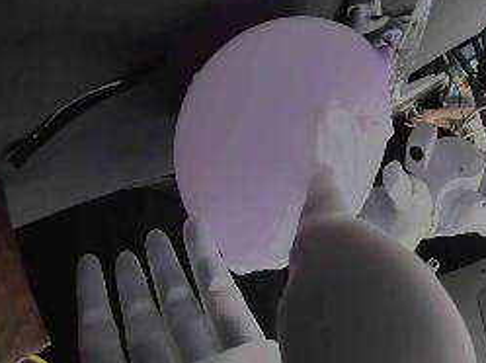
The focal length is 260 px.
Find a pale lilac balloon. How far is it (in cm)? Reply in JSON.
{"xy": [260, 106], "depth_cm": 15.3}
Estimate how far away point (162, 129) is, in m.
0.260
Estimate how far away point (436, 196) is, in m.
0.300
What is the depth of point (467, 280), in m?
2.228
